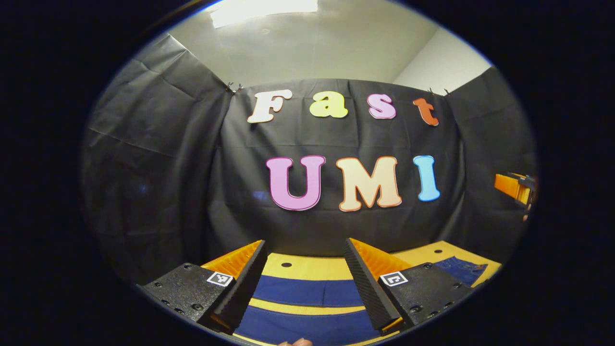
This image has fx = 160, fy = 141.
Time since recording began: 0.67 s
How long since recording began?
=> 0.67 s
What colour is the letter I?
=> The letter I is light blue.
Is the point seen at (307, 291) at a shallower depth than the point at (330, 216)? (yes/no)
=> yes
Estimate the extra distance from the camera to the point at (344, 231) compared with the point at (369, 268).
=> approximately 0.640m
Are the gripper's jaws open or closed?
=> The gripper's jaws are open.
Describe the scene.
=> A fisheye view looks past two black and orange gripper jaws toward a black cloth backdrop with colourful letters spelling "Fast UMI". Below the backdrop is a yellowish table with dark blue fabric lying on it.
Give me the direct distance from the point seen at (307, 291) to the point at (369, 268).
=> approximately 0.544m
